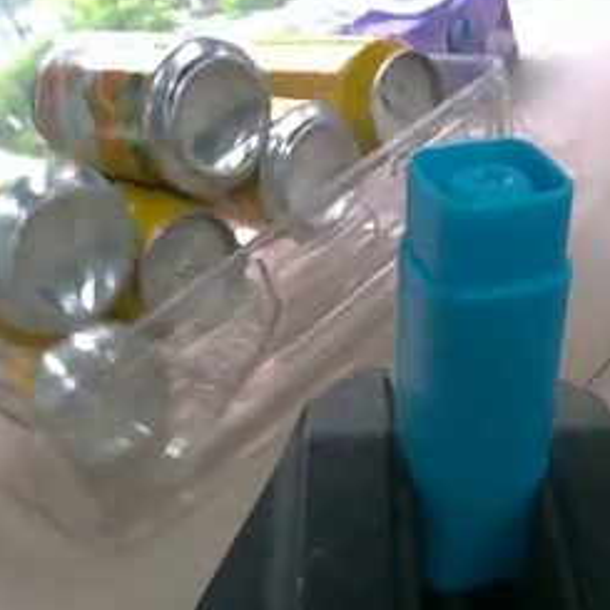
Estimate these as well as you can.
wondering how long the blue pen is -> 1.3 inches, roughly.
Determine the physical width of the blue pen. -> It measures about 0.4 inches.
